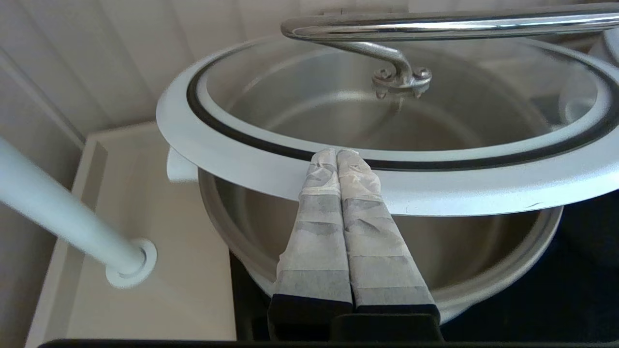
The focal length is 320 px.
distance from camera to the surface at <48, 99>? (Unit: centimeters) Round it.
43 centimeters.
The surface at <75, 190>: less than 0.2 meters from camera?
No.
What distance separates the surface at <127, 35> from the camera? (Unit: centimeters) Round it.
39 centimeters.
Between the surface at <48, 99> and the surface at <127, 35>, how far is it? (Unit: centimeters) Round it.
15 centimeters.
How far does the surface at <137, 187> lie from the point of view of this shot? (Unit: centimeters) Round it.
42 centimeters.
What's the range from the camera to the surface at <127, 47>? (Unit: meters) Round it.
0.40 meters.
